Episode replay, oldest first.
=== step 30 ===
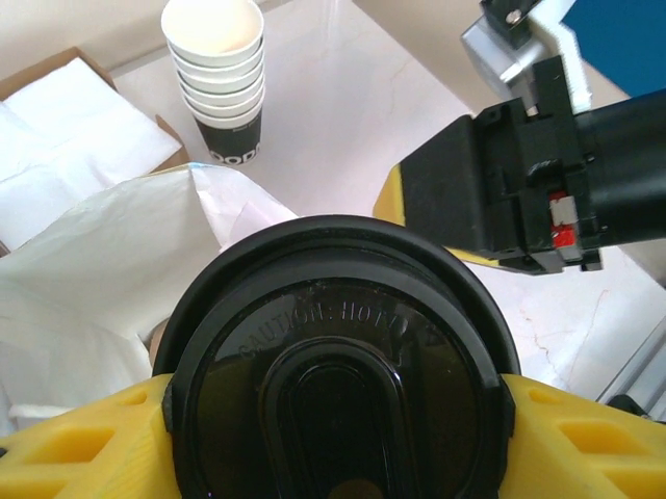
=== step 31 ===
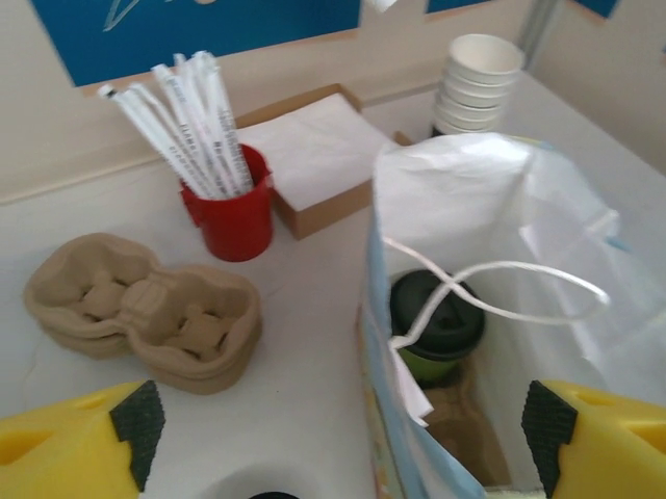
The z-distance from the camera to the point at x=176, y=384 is 0.375 m.
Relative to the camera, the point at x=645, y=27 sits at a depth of 0.653 m.
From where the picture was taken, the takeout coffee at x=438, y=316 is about 0.345 m away.
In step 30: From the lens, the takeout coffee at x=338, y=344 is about 0.084 m away.
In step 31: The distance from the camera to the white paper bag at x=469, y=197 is 0.314 m.
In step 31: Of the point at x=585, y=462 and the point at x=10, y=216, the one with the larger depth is the point at x=10, y=216.
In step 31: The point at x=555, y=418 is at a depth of 0.081 m.
